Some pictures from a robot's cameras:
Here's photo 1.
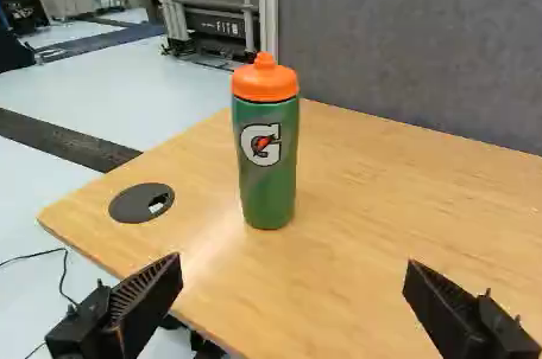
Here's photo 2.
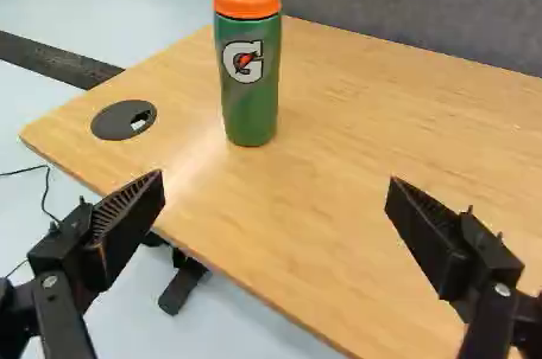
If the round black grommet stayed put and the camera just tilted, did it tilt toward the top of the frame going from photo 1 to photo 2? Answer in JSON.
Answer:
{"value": "no"}
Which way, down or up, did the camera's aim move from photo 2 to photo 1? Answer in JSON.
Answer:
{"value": "up"}
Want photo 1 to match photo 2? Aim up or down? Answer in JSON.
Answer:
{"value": "down"}
